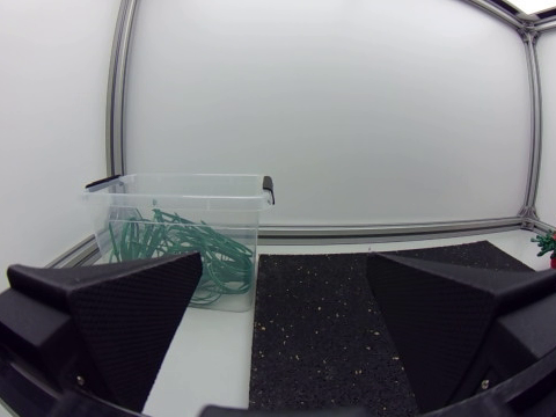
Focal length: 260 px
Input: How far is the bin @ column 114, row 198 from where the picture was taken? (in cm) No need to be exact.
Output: 29 centimeters
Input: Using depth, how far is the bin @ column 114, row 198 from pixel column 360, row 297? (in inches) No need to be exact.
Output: 15 inches
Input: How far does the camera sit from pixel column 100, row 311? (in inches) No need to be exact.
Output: 2 inches
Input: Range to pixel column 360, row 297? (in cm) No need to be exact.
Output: 38 centimeters
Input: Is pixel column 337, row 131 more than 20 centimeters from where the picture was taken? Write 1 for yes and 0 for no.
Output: 1
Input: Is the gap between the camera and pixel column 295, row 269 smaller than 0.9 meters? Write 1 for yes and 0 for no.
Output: 1
